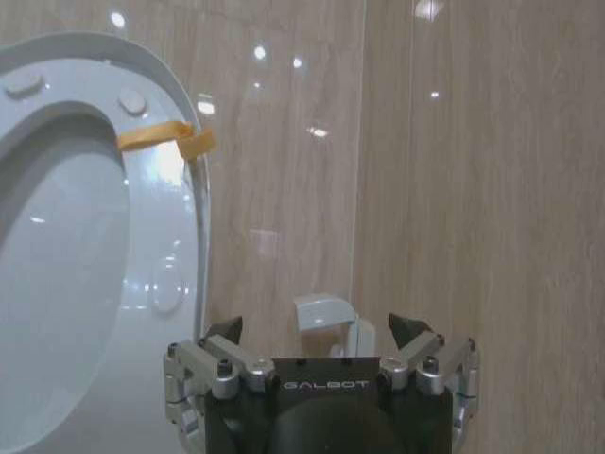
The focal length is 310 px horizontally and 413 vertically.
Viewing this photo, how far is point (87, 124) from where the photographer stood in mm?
414

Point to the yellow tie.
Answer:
(170, 138)

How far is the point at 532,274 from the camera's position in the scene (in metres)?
0.277

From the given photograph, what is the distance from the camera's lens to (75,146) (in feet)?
1.353

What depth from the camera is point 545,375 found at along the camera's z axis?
0.257m

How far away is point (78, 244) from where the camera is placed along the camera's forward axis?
0.389 meters

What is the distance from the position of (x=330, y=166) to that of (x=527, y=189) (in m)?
0.539

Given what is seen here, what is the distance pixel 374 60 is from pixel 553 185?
1.802 feet

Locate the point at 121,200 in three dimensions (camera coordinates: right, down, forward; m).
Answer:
(-0.248, -0.030, 0.409)

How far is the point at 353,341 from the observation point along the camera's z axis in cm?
61.2

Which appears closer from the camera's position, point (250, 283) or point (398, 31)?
point (398, 31)

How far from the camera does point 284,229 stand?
2.480 ft

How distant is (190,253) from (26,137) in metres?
0.245

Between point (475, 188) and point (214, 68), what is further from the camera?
point (214, 68)

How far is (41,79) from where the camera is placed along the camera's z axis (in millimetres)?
392

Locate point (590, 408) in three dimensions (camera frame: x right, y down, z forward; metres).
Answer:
(0.211, 0.099, 0.225)

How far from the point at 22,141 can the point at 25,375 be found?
21.2 cm
